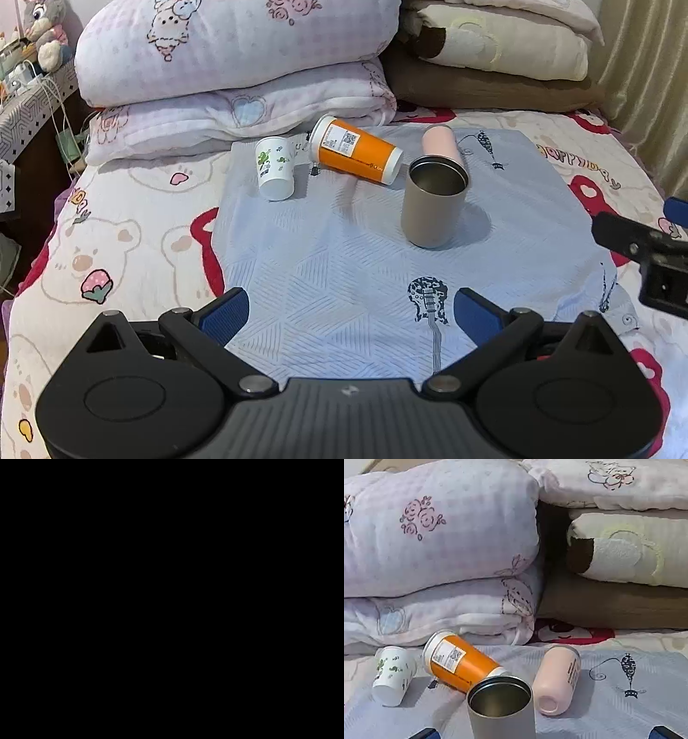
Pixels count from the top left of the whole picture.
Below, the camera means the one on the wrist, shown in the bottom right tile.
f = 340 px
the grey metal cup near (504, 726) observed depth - 13.7 inches
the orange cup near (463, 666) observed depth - 19.9 inches
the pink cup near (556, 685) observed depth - 18.3 inches
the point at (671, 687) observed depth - 20.2 inches
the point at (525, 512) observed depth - 23.0 inches
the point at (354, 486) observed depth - 26.7 inches
